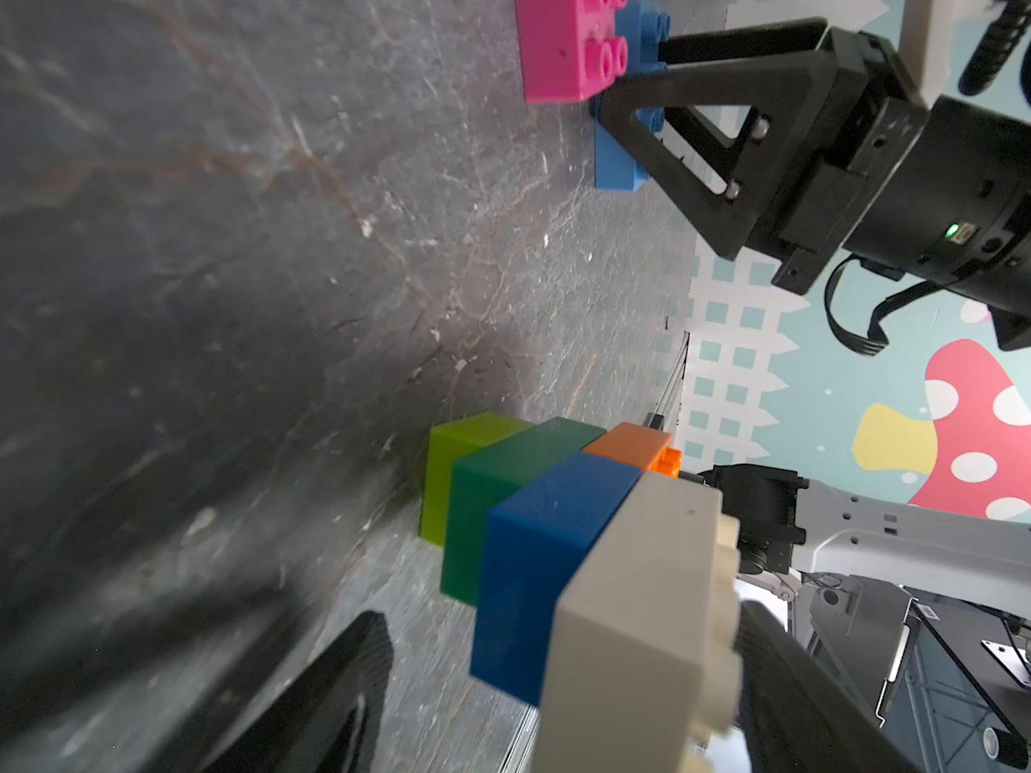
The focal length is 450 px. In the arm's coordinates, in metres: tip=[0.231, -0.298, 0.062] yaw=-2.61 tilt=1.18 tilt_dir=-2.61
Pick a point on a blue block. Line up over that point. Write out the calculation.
Blue block: pixel (545, 525)
Where the gripper would land: (373, 564)
Error right in the image ≈ 0.001 m
Error up in the image ≈ 0.029 m
Image right, in the arm's axes = (cos(yaw), sin(yaw)) = (cos(-2.61), sin(-2.61)) = (-0.862, -0.507)
Image up, in the arm's axes = (-sin(yaw), cos(yaw)) = (0.507, -0.862)
Move = error right * image right + error up * image up = 0.001 * (-0.862, -0.507) + 0.029 * (0.507, -0.862) = (0.014, -0.026) m
New position = tip + move = (0.231, -0.298) + (0.014, -0.026) = (0.245, -0.324) m
Length of the move = sqrt(0.014^2 + (-0.026)^2) = 0.030 m
Lined up already (within 0.02 m)? 0.030 >= 0.02, so no
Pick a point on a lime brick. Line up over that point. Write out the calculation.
Lime brick: pixel (471, 434)
Where the gripper would land: (373, 564)
Error right in the image ≈ 0.033 m
Error up in the image ≈ 0.020 m
Image right, in the arm's axes = (cos(yaw), sin(yaw)) = (cos(-2.61), sin(-2.61)) = (-0.862, -0.507)
Image up, in the arm's axes = (-sin(yaw), cos(yaw)) = (0.507, -0.862)
Move = error right * image right + error up * image up = 0.033 * (-0.862, -0.507) + 0.020 * (0.507, -0.862) = (-0.018, -0.034) m
New position = tip + move = (0.231, -0.298) + (-0.018, -0.034) = (0.213, -0.332) m
Length of the move = sqrt((-0.018)^2 + (-0.034)^2) = 0.038 m
Lined up already (within 0.02 m)? 0.038 >= 0.02, so no
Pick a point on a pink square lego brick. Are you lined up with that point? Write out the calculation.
Pink square lego brick: pixel (572, 47)
Where the gripper would land: (373, 564)
Error right in the image ≈ 0.087 m
Error up in the image ≈ 0.111 m
Image right, in the arm's axes = (cos(yaw), sin(yaw)) = (cos(-2.61), sin(-2.61)) = (-0.862, -0.507)
Image up, in the arm's axes = (-sin(yaw), cos(yaw)) = (0.507, -0.862)
Move = error right * image right + error up * image up = 0.087 * (-0.862, -0.507) + 0.111 * (0.507, -0.862) = (-0.019, -0.140) m
New position = tip + move = (0.231, -0.298) + (-0.019, -0.140) = (0.212, -0.438) m
Length of the move = sqrt((-0.019)^2 + (-0.140)^2) = 0.141 m
Lined up (within 0.02 m)? 0.141 >= 0.02, so no
